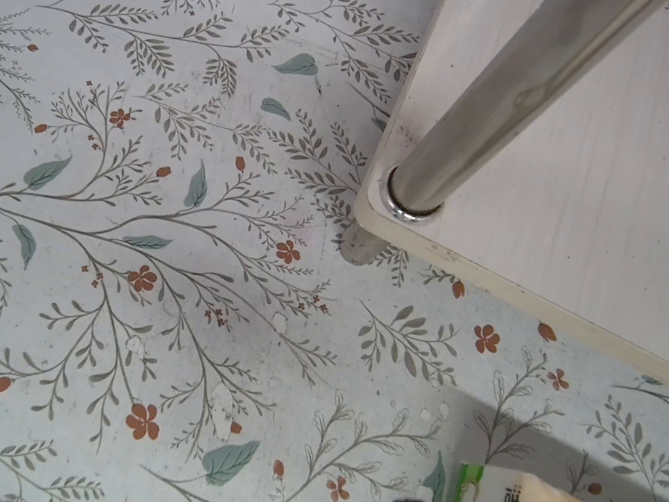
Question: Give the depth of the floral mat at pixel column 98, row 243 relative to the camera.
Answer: 21.6 cm

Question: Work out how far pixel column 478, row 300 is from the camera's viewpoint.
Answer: 28.5 cm

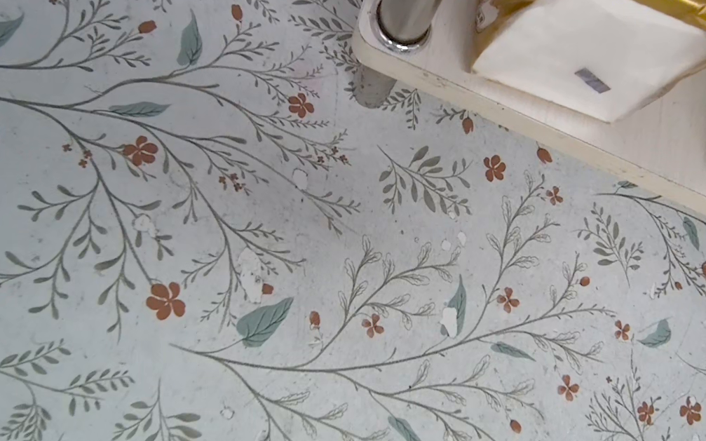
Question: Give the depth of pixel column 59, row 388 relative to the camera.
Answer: 22.7 cm

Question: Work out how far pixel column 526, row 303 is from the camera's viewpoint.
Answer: 27.9 cm

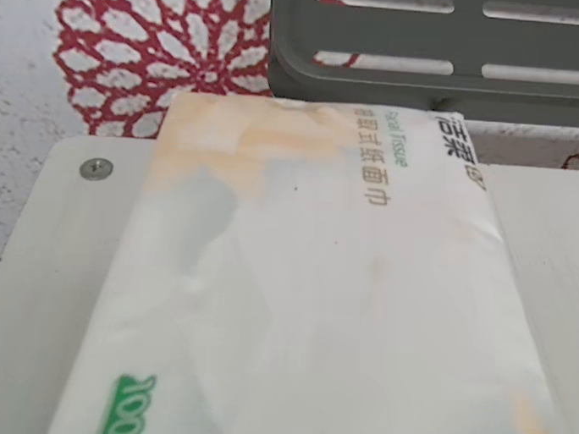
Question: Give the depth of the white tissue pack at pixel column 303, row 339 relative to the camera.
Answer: 9.6 cm

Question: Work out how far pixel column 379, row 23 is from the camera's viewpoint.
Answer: 29.2 cm

